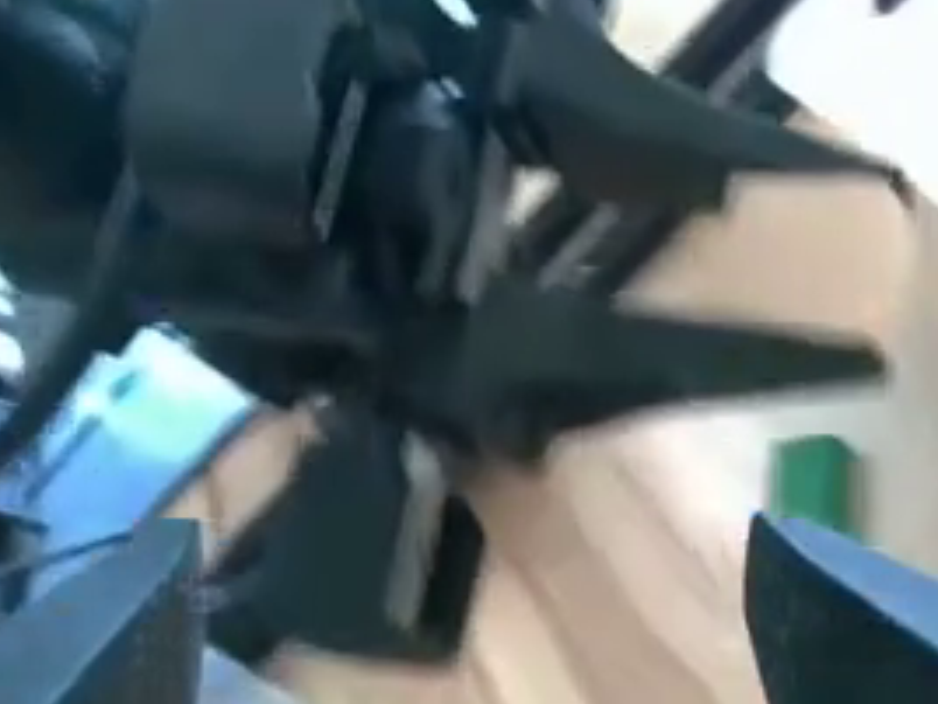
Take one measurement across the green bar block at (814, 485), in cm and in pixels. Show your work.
Real span ≈ 2.9 cm
Edge pixels: (771, 485), (859, 485)
Span in the image = 859 - 771 = 88 px
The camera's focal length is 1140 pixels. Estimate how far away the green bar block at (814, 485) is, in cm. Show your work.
Distance from the camera = focal length · real span / span in the image = 1140 · 2.9 / 88 = 37.6 cm
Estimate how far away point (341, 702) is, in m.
0.534
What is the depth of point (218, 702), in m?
0.506
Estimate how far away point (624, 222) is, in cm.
53.0
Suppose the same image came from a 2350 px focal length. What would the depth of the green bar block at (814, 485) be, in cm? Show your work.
Distance from the camera = focal length · real span / span in the image = 2350 · 2.9 / 88 = 77.4 cm
